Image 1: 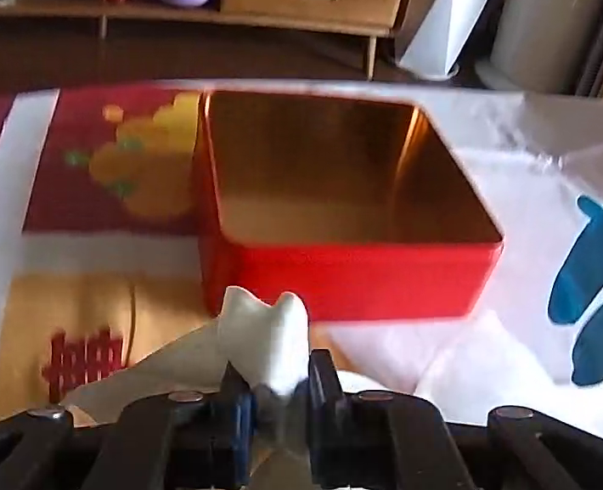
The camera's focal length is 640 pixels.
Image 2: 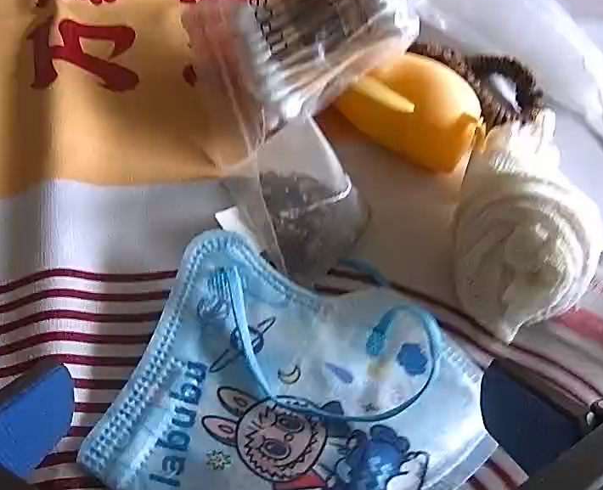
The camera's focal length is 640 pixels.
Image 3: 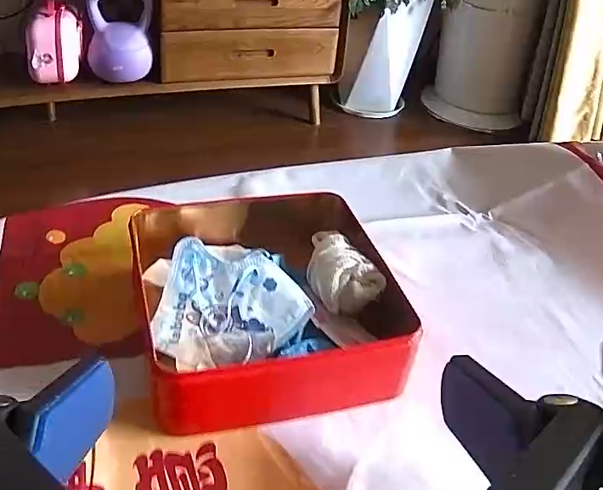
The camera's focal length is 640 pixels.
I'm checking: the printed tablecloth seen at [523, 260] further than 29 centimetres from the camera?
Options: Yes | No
Yes
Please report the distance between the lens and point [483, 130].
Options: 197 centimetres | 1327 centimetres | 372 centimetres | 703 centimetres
197 centimetres
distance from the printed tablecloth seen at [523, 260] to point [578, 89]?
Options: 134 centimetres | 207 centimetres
134 centimetres
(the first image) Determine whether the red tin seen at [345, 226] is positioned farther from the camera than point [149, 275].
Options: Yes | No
Yes
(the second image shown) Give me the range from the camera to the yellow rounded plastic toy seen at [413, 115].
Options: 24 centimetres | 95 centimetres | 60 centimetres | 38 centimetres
24 centimetres
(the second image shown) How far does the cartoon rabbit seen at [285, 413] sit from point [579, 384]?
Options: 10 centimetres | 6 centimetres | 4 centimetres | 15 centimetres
10 centimetres
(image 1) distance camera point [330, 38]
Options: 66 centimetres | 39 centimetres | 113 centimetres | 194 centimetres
194 centimetres
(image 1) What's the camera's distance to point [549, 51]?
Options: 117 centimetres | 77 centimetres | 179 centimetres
179 centimetres
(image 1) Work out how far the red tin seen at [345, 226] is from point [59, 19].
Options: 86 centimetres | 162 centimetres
162 centimetres
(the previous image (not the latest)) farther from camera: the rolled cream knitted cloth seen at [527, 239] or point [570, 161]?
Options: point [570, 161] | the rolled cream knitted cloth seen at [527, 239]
point [570, 161]
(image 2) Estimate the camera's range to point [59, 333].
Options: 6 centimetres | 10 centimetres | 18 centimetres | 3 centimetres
18 centimetres
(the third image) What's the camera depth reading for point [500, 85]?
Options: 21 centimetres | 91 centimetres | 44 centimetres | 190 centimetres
190 centimetres
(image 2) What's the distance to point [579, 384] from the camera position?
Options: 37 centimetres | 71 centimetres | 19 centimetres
19 centimetres
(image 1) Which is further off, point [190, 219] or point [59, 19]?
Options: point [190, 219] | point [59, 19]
point [59, 19]
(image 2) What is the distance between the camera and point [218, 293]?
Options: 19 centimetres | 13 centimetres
19 centimetres
